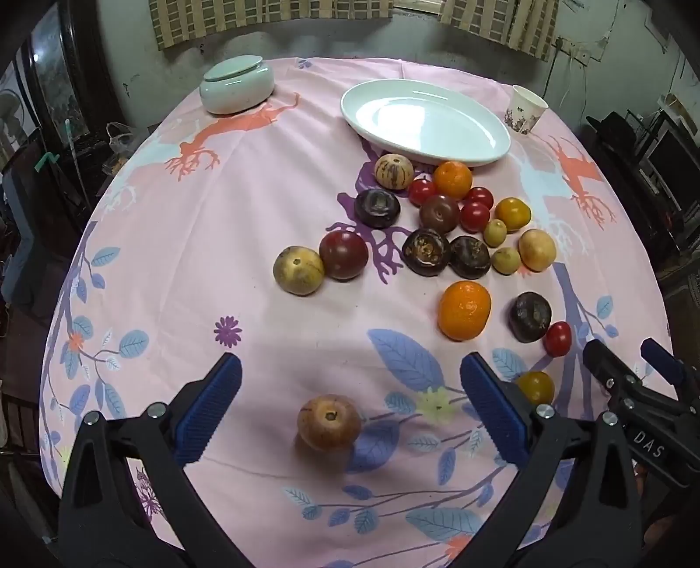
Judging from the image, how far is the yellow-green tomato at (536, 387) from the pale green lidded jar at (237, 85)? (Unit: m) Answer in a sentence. The estimated distance from the pale green lidded jar at (237, 85) to the yellow-green tomato at (536, 387) is 0.538 metres.
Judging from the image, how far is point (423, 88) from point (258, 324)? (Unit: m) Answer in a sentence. The estimated distance from point (258, 324) to point (423, 88) is 0.463 metres.
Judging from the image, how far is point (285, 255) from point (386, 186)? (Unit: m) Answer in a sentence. The estimated distance from point (386, 186) to point (285, 255) is 0.135 metres.
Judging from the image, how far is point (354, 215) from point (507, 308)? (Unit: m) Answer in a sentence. The estimated distance from point (507, 308) to point (354, 215) is 0.174 metres.
